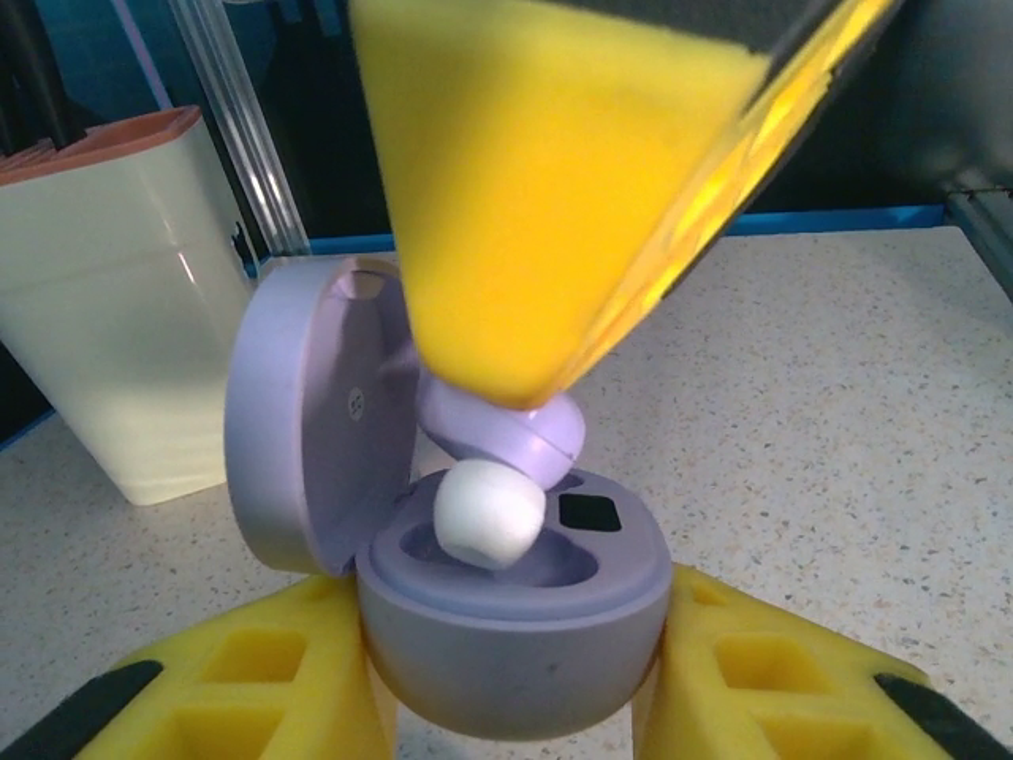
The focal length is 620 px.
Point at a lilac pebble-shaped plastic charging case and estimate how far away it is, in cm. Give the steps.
Location: (507, 610)
Opposite edges: (240, 334), (626, 700)
Size in pixels = sqrt((626 - 240)**2 + (700 - 334)**2) = 532 px
Physical size ~ 5.6 cm
Depth = focal length * physical size / size in pixels = 620 * 5.6 / 532 = 6.5 cm
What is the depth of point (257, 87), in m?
0.706
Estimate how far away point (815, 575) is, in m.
0.262
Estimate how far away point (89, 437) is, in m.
0.354
